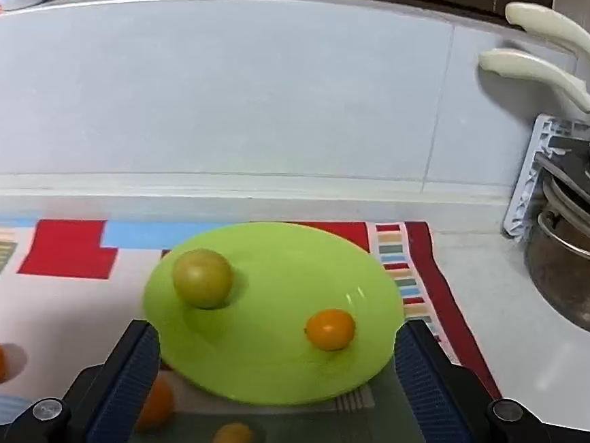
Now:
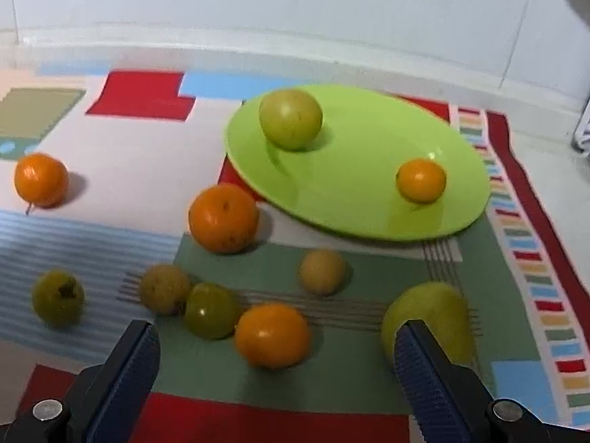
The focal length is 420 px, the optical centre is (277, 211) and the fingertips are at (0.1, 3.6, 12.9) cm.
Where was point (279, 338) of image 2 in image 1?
out of view
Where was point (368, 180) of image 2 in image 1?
[281, 334]
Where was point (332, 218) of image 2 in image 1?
[244, 385]
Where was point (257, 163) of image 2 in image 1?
[173, 329]
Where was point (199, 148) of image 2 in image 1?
[122, 311]
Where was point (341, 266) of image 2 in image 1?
[251, 437]
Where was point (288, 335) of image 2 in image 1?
out of view
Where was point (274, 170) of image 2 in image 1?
[190, 336]
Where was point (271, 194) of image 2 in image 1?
[187, 364]
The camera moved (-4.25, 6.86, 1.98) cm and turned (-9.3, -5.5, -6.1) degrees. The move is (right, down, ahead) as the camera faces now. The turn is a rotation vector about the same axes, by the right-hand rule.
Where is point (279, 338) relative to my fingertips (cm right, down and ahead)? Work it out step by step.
Match in image 1: out of view, so can't triangulate
Depth by eye ≈ 18.4 cm
Right of the camera ≈ 0.1 cm
Down from the camera ≈ 5.8 cm
Offset = (right, down, depth) − fingertips = (0.1, 5.8, 18.4) − (0.1, 3.6, 12.9) = (0.0, 2.2, 5.5) cm
Between the fingers? no
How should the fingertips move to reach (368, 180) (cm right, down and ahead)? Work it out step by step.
Match in image 1: (281, 334)
Lens distortion: small
Without the rotation = (281, 334) rotated by (9.3, 5.5, 6.1) degrees = (311, 265)
Disparity in y = 265 − 180 = 85 px
Pixels from centre = 265 − 211 = 54 px
Depth = (focal length × move down − pixels from centre × move ahead) ÷ disparity = (420 × 6.86 − 54 × 1.98) ÷ 85 = (2881.2 − 106.92) ÷ 85 = 2774.28 ÷ 85 = 32.6 cm
Right of the camera = (x − centre x) × depth ÷ focal length = (368 − 277) × 32.6 ÷ 420 = 7.1 cm
Down from the camera = (y − centre y) × depth ÷ focal length = (180 − 211) × 32.6 ÷ 420 = -2.4 cm
Offset = (right, down, depth) − fingertips = (7.1, -2.4, 32.6) − (0.1, 3.6, 12.9) = (7.0, -6.0, 19.7) cm
Between the fingers? no
